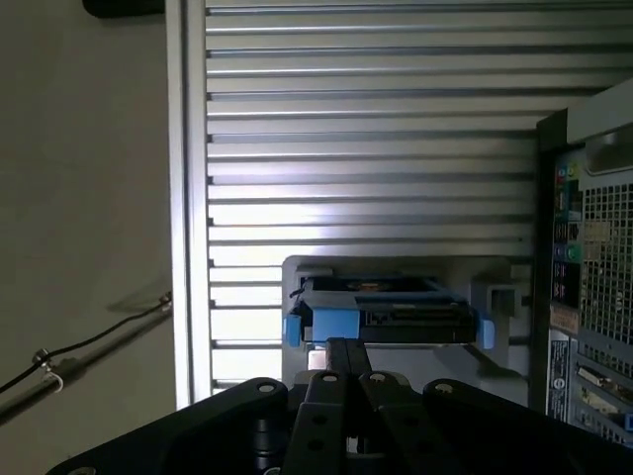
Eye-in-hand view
**What depth would a depth sensor at the camera report for pixel (519, 377)? I need it in cm. Round it.**
24 cm or so.

**Now find how far pixel (159, 34) is from pixel (295, 57). I need it in cm. Round it.**
Estimated: 102 cm.

**Estimate the distance from the camera to pixel (137, 297). I need it in cm. Round it.**
119 cm from the camera.

**From this vantage point, how far off is pixel (159, 34)? I need it in cm. Round it.**
Estimated at 116 cm.

**Need depth of pixel (453, 79) from the camera. I need it in cm. Round it.**
The camera is 37 cm from pixel (453, 79).

**Depth to pixel (295, 57), please. I need it in cm. Round it.**
Close to 37 cm.

**69 cm: is pixel (530, 372) farther than that from the camera? Write 1 for yes and 0 for no.**
0

